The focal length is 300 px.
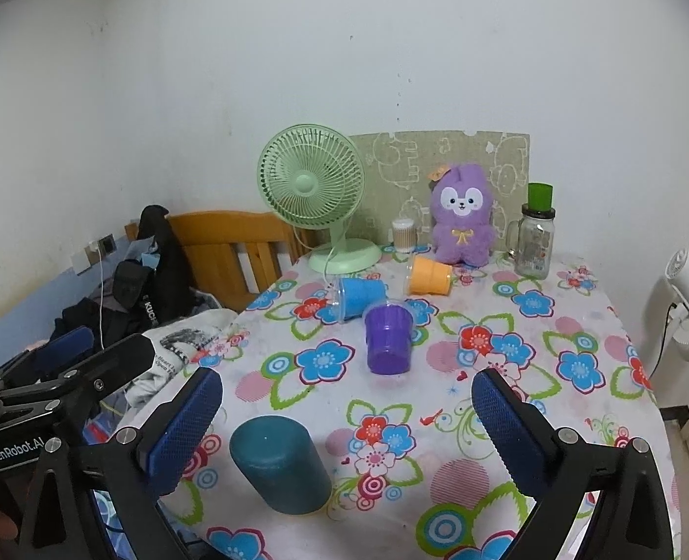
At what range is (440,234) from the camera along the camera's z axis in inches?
24.73

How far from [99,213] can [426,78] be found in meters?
1.410

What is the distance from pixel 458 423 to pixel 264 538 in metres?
0.239

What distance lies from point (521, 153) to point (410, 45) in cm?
35.2

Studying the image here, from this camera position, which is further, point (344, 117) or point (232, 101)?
point (232, 101)

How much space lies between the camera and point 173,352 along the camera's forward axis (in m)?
0.593

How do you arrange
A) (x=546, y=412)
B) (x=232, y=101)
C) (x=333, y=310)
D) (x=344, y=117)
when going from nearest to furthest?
1. (x=546, y=412)
2. (x=333, y=310)
3. (x=344, y=117)
4. (x=232, y=101)

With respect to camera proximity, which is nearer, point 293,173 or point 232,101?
point 293,173

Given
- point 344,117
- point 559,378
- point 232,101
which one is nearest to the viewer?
point 559,378

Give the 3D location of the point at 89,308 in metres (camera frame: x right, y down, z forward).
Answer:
(-0.991, 0.105, 0.858)

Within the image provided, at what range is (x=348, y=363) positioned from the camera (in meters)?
0.416

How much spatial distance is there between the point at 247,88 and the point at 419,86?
47.0 cm

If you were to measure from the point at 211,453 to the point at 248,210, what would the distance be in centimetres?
74.4

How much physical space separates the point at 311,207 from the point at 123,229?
1.161 meters

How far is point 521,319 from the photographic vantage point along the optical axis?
434mm

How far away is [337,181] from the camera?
543 millimetres

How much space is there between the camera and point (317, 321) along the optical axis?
52.1cm

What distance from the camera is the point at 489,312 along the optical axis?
46.6cm

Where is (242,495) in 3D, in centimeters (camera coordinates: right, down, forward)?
(-10.7, 22.4, 24.3)

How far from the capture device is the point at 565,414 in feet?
0.852

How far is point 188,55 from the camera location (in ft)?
2.244

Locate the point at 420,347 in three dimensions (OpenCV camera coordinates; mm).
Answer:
(111, 98, 421)

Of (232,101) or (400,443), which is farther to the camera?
(232,101)
